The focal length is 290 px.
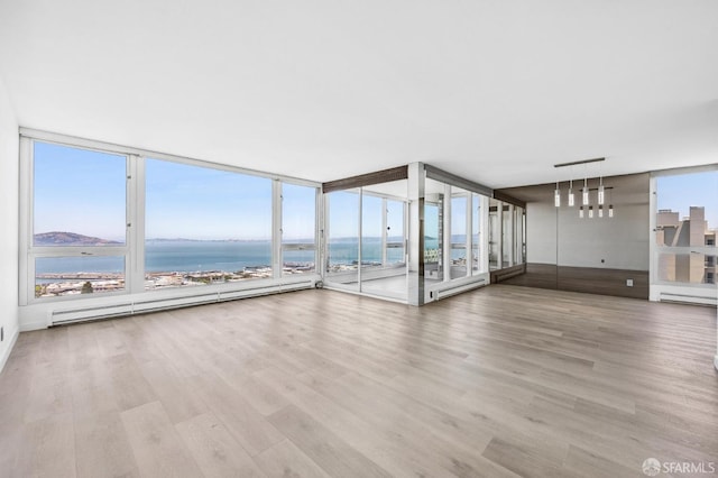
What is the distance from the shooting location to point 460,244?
22.9 ft

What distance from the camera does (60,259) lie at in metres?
4.05

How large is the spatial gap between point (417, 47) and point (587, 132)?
9.73 feet

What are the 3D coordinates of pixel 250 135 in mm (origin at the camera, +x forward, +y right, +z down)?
(3947, -1460, -1400)

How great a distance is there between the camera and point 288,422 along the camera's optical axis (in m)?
1.90

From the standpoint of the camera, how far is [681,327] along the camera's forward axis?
4004 mm

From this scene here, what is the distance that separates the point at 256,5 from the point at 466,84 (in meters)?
1.79

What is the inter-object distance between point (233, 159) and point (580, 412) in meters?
5.54

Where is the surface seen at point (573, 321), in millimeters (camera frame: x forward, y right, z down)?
(4285, 3146, 1207)

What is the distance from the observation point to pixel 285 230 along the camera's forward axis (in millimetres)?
6586

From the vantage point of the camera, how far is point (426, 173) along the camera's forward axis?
542cm

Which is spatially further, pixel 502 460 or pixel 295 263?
pixel 295 263

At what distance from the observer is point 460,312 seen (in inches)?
189

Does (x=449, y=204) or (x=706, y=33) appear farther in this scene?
(x=449, y=204)

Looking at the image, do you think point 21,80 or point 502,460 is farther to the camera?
point 21,80

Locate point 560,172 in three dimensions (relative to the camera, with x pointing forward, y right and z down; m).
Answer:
(5.95, 4.09, -1.36)

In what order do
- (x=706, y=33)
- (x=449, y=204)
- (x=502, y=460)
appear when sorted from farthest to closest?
(x=449, y=204), (x=706, y=33), (x=502, y=460)

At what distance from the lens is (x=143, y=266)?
4.65 meters

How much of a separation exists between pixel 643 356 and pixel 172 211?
676 cm

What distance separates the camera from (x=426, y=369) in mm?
2686

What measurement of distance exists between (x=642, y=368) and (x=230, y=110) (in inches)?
189

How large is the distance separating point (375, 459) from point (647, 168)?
728 cm

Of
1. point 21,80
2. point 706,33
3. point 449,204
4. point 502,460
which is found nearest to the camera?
point 502,460
